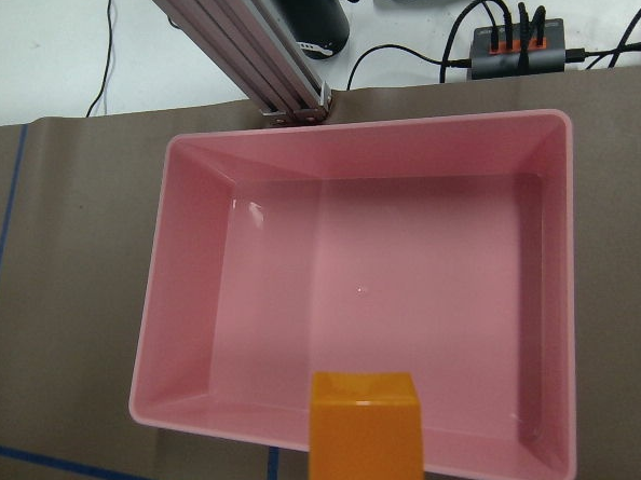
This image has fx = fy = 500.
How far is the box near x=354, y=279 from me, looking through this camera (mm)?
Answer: The z-distance from the camera to the box near x=354, y=279 is 462 mm.
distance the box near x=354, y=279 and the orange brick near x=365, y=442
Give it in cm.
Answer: The Euclidean distance from the box near x=354, y=279 to the orange brick near x=365, y=442 measures 32.5 cm.
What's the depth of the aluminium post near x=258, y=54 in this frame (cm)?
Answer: The range from the camera to the aluminium post near x=258, y=54 is 40.3 cm.
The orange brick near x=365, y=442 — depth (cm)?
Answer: The estimated depth of the orange brick near x=365, y=442 from the camera is 13.8 cm.
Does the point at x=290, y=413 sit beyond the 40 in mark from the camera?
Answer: nope
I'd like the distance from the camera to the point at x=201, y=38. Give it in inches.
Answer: In this image, the depth of the point at x=201, y=38 is roughly 15.1 in.
